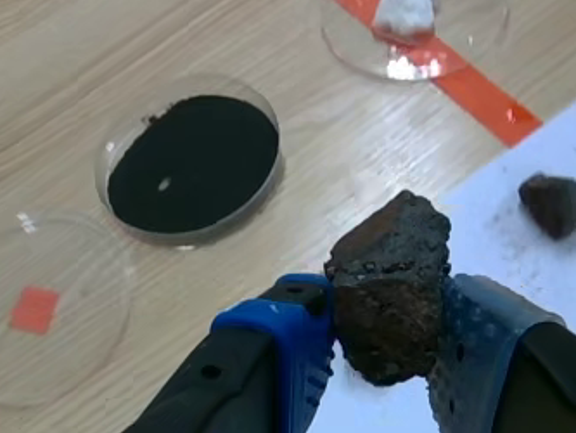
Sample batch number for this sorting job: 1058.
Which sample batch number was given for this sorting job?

Batch 1058

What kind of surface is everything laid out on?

It's a light wood-grain surface, with a white sheet covering part of it.

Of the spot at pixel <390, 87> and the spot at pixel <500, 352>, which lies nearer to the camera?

The spot at pixel <500, 352>

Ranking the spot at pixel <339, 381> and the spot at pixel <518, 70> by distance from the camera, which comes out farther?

The spot at pixel <518, 70>

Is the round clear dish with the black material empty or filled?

It is filled with the black material, which covers most of the dish.

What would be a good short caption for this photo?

Gripper holding a dark, rough rock

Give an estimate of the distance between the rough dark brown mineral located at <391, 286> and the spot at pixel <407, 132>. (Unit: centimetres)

About 19.2 centimetres

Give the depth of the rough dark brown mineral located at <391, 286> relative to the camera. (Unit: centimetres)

About 13.3 centimetres

